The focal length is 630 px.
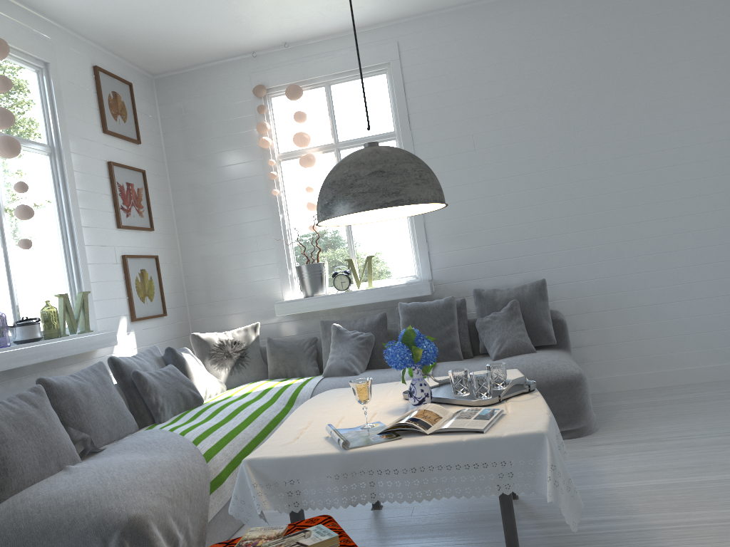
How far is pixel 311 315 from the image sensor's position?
20.4 ft

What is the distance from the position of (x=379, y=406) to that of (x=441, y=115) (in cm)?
368

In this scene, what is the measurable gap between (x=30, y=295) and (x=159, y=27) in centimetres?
251

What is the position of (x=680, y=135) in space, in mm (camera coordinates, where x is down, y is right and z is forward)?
(-1301, 2748, 5505)

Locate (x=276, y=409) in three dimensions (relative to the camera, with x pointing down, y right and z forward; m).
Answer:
(0.92, -0.66, 4.68)

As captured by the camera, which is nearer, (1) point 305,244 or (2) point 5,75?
(2) point 5,75

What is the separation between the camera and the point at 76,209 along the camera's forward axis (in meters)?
4.91

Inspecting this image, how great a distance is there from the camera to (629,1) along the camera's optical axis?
5547mm

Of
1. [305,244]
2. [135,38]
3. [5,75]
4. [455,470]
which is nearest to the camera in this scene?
[455,470]

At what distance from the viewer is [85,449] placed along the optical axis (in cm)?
366

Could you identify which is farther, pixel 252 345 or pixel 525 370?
pixel 252 345

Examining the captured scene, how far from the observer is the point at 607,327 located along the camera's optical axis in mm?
5683

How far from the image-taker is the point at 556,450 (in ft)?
6.92

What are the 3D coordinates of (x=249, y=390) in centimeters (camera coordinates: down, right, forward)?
(86, -94, 516)

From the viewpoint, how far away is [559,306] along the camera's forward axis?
5.75m

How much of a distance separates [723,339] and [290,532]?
4859 millimetres

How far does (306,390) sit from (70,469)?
2.02 meters

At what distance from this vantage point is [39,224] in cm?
459

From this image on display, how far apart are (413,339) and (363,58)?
13.2 feet

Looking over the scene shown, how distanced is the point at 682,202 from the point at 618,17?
68.0 inches

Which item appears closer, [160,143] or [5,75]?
[5,75]

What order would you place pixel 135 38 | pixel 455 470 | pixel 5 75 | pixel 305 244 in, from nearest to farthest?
pixel 455 470
pixel 5 75
pixel 135 38
pixel 305 244

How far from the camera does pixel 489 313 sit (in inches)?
212
